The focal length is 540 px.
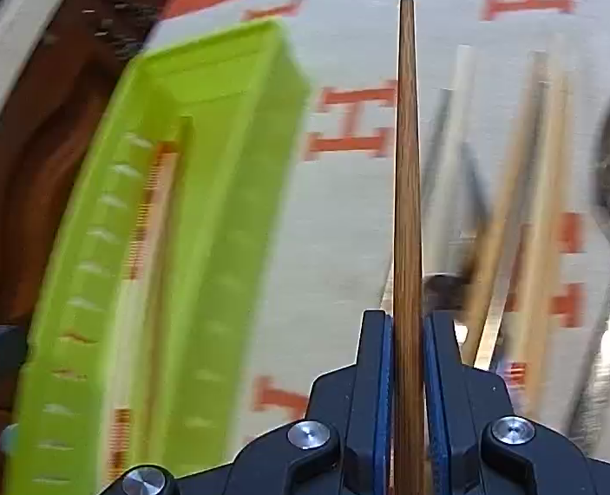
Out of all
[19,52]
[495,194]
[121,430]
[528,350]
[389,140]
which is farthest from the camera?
[19,52]

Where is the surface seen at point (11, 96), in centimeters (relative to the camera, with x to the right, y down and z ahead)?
(-27.3, -12.6, 41.8)

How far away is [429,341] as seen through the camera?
10.9 cm

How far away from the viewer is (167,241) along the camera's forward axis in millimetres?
291

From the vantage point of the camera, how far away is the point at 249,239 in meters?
0.238

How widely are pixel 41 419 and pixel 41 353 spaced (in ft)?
0.118

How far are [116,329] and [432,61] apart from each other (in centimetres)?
22.3

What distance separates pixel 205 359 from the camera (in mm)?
213

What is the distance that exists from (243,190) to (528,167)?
12.1 cm

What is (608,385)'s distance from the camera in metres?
0.153

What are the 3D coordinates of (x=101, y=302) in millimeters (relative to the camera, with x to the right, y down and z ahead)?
(-118, 33, 290)

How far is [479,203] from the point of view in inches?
8.08

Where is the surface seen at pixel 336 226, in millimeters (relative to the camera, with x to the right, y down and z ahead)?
(14, -9, 238)

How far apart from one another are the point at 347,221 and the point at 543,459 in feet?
0.566

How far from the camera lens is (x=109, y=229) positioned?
0.974 feet

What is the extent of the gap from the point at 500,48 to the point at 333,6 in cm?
11.9

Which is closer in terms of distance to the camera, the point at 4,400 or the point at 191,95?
the point at 191,95

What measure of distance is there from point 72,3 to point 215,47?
0.292 metres

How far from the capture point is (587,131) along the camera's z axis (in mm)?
190

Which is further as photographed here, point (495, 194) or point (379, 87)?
point (379, 87)

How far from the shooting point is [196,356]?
0.209 metres

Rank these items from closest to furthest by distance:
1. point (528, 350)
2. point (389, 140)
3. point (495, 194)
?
point (528, 350), point (495, 194), point (389, 140)
